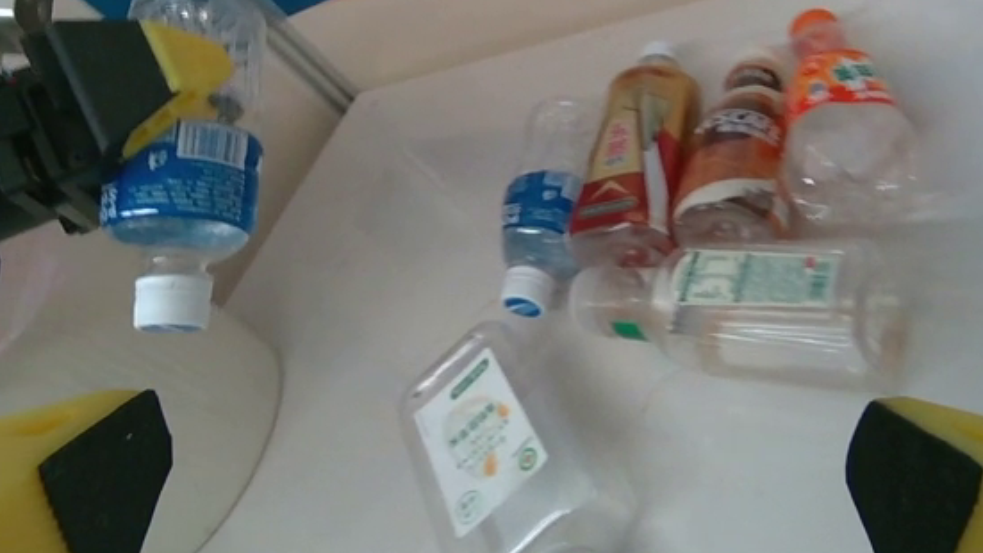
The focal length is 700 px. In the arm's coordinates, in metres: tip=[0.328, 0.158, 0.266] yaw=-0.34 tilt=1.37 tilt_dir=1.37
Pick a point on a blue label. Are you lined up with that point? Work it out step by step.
Blue label: pixel (181, 177)
Spot straight below the gripper: below the image
Gap right in the image ≈ -0.168 m
Gap up in the image ≈ 0.168 m
Image right, in the arm's axes = (cos(yaw), sin(yaw)) = (cos(-0.34), sin(-0.34)) = (0.943, -0.333)
Image up, in the arm's axes = (-sin(yaw), cos(yaw)) = (0.333, 0.943)
Move = gap right × image right + gap up × image up = -0.168 × (0.943, -0.333) + 0.168 × (0.333, 0.943) = (-0.102, 0.214) m
Goal = tip + move = (0.328, 0.158) + (-0.102, 0.214) = (0.226, 0.372) m
Distance to move = √((-0.102)² + 0.214²) = 0.237 m
Lined up (within 0.02 m)? 0.237 ≥ 0.02, so no
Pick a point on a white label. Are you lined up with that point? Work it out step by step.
White label: pixel (484, 452)
Spot straight below the gripper: below the image
Gap right in the image ≈ -0.155 m
Gap up in the image ≈ 0.129 m
Image right, in the arm's axes = (cos(yaw), sin(yaw)) = (cos(-0.34), sin(-0.34)) = (0.943, -0.333)
Image up, in the arm's axes = (-sin(yaw), cos(yaw)) = (0.333, 0.943)
Move = gap right × image right + gap up × image up = -0.155 × (0.943, -0.333) + 0.129 × (0.333, 0.943) = (-0.103, 0.173) m
Goal = tip + move = (0.328, 0.158) + (-0.103, 0.173) = (0.225, 0.331) m
Distance to move = √((-0.103)² + 0.173²) = 0.201 m
Lined up (within 0.02 m)? 0.201 ≥ 0.02, so no
